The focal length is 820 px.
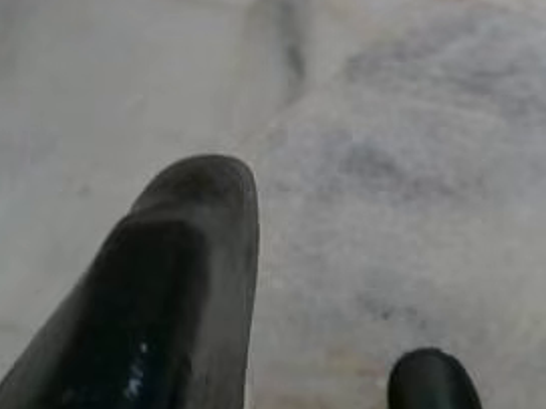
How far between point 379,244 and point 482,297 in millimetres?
93

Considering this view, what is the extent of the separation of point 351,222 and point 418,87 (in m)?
0.12

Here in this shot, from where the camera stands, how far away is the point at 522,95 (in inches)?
25.21

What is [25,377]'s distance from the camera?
6.4 cm

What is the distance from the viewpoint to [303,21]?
0.70 metres

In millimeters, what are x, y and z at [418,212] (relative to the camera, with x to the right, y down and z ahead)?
(120, 7, 662)

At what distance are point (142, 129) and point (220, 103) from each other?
80mm

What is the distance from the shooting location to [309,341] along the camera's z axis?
2.239ft

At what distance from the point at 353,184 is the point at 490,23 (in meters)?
0.17

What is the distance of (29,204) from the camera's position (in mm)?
793

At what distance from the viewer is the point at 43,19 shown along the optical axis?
0.81 metres

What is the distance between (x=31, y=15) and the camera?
818 millimetres

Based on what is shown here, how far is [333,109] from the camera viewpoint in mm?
686

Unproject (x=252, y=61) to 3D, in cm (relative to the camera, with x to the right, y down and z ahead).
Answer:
(-1.6, -12.5, 71.2)

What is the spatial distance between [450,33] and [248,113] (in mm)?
186

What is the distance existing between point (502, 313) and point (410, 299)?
7.4cm

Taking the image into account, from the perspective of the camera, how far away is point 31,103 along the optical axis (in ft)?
2.65

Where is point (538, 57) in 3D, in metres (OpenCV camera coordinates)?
(0.216, -0.119, 0.638)
